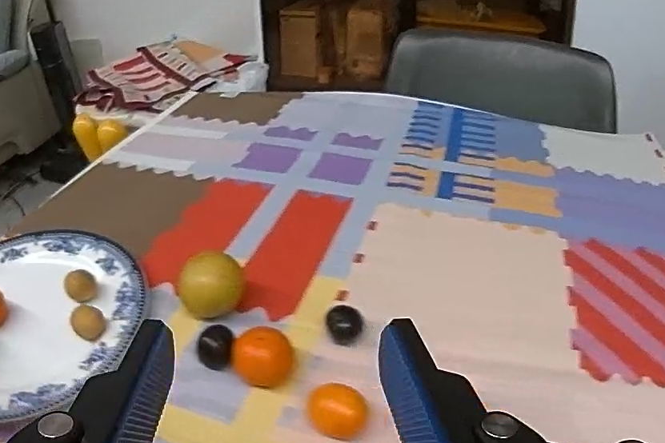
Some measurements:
(1) Reply with right or left: which side of the blue-and-white plate seen at (30, 367) is the larger orange seen at (262, 353) on in the image?
Solution: right
(2) Determine if the large yellow-green fruit seen at (209, 288) sits right or left of the blue-and-white plate seen at (30, 367) in the picture.
Solution: right
(3) Is the larger orange seen at (262, 353) too wide for a 2 inches grip? (Y/N)
Solution: N.
(4) Up or down in the image: which way must the blue-and-white plate seen at (30, 367) move to reach the large yellow-green fruit seen at (209, 288)?
Solution: up
